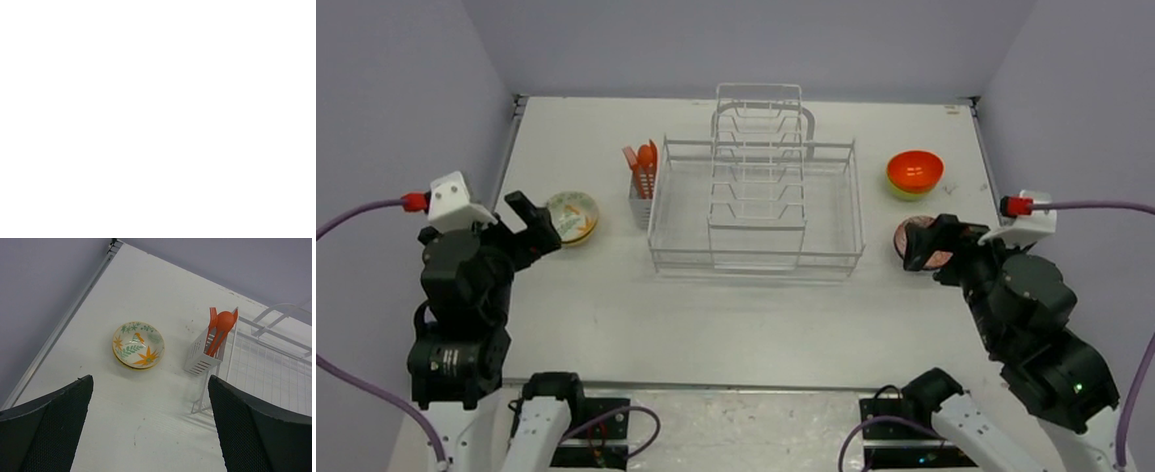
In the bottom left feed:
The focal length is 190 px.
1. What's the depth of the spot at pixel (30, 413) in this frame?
81 mm.
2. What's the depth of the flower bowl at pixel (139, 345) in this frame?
492 mm.
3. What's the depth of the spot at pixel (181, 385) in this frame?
485 mm.
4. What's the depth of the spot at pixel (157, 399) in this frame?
456 mm.
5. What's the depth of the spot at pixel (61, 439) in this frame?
104 mm.
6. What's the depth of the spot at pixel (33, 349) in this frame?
462 mm.
